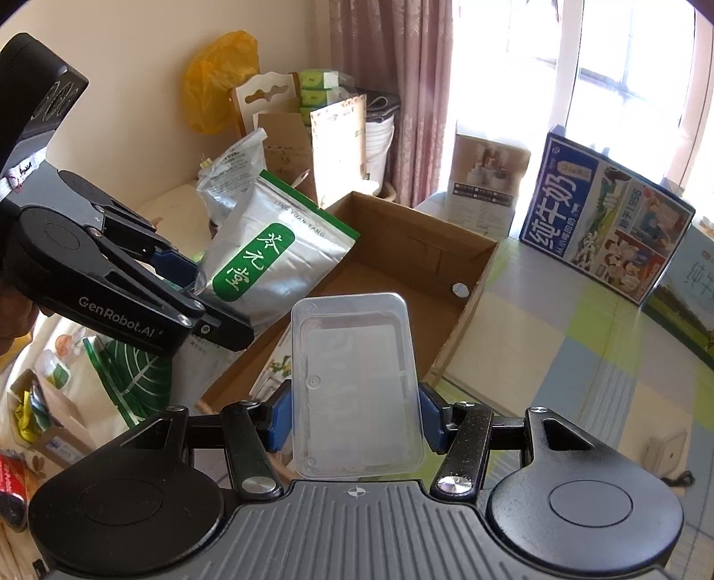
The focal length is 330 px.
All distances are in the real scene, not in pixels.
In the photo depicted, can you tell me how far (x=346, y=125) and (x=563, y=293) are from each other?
3.321 feet

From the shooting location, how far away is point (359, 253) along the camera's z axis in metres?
0.51

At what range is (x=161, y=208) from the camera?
49.89 inches

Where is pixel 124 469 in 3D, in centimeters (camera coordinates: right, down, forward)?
(-4.9, 3.5, 5.2)

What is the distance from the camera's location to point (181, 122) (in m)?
1.23

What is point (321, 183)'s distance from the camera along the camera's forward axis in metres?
1.15

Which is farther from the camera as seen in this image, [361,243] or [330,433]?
[361,243]

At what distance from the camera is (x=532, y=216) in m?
0.52

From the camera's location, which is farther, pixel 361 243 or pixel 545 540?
pixel 361 243

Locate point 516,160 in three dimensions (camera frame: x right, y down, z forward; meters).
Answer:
(0.265, -0.241, 0.465)

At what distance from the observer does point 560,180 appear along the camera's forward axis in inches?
17.36

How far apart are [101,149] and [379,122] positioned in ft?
4.04

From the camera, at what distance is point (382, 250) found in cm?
47.3

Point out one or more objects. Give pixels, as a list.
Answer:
- box (473,286)
- clear plastic container (355,384)

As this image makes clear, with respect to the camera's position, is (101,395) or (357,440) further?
(101,395)

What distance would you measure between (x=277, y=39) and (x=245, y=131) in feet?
2.50

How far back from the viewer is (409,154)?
1534 mm

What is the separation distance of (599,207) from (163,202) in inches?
62.83
